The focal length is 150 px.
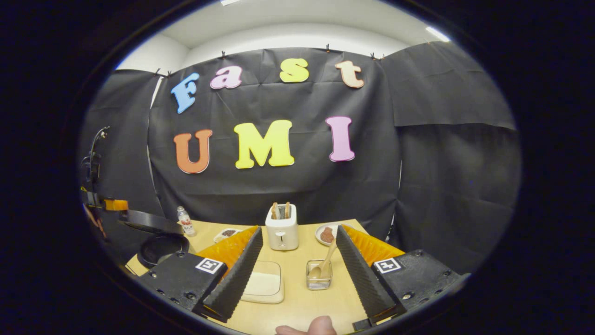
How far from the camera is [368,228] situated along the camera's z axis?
36.91 inches

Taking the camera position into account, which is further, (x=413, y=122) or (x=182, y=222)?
(x=413, y=122)

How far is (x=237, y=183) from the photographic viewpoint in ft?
2.745

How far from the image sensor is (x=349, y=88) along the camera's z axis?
853 millimetres

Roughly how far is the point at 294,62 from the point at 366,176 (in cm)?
104.5

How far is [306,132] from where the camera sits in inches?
33.81

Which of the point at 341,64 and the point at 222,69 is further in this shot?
the point at 341,64

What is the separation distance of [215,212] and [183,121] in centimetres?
74.4

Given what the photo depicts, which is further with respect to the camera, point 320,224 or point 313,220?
point 313,220

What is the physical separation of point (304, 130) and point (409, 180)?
795 millimetres

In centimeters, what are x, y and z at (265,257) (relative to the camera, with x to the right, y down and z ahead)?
(-13.3, 39.0, 49.5)

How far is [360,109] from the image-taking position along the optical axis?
2.769ft

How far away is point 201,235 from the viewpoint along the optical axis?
0.601 m

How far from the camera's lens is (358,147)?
34.74 inches

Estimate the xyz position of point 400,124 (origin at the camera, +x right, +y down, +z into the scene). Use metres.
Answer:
(0.720, -0.375, 0.822)

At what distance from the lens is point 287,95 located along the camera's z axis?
825mm

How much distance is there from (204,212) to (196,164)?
366 millimetres

